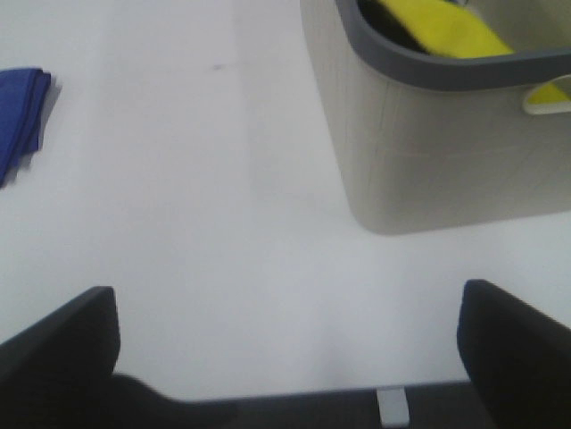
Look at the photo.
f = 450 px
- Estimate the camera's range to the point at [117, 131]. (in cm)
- About 46.5 centimeters from the camera.
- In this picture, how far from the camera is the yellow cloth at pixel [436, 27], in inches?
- Estimated at 13.0 inches.
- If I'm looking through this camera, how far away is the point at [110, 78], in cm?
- Somewhere near 50.5 centimeters.
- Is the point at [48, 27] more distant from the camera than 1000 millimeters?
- no
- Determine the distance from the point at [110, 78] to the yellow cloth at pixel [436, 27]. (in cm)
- approx 35.4 centimeters
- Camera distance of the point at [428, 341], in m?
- 0.347 meters from the camera.
